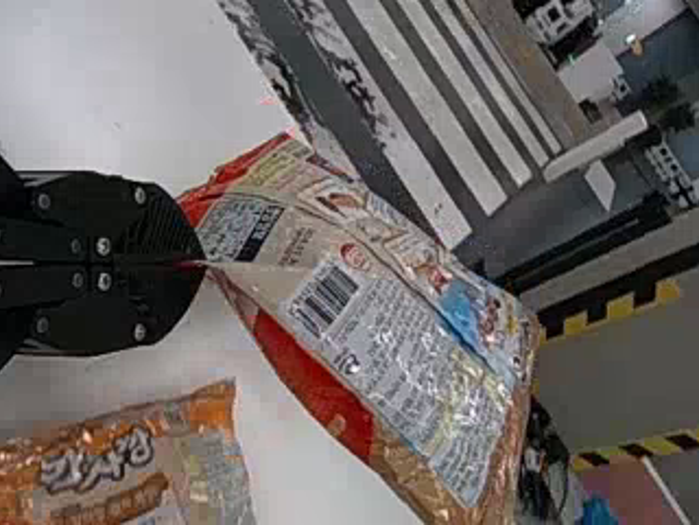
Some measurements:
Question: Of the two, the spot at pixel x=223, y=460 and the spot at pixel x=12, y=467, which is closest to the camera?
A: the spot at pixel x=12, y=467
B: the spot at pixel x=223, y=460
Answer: A: the spot at pixel x=12, y=467

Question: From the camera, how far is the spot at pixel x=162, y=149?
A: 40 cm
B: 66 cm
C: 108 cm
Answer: A: 40 cm

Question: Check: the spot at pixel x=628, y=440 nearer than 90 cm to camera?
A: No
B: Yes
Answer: A: No

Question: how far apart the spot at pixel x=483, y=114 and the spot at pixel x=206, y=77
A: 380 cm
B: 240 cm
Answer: A: 380 cm

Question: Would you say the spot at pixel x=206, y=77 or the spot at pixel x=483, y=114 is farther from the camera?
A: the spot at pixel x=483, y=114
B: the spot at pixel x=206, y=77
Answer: A: the spot at pixel x=483, y=114

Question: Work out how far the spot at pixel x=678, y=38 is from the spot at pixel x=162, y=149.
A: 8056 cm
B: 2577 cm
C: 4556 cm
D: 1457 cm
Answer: D: 1457 cm

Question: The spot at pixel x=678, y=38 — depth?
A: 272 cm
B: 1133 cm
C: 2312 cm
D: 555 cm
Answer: B: 1133 cm

